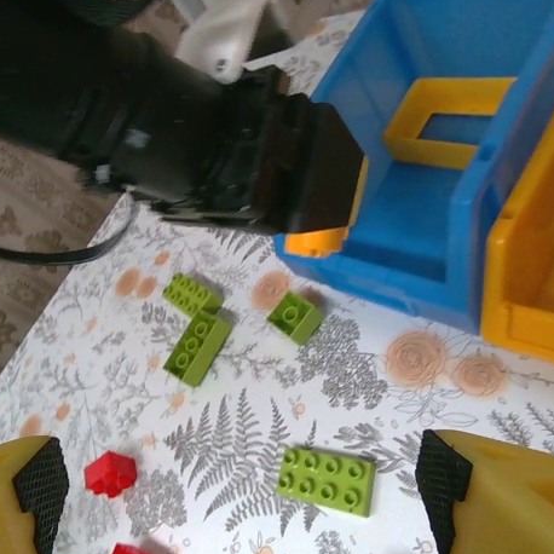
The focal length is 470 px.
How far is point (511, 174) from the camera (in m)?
0.249
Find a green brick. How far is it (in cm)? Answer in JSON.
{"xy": [335, 482], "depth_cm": 30.1}
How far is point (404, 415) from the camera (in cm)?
30.7
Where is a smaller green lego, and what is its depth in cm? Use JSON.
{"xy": [295, 317], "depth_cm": 37.2}
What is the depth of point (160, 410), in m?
0.435
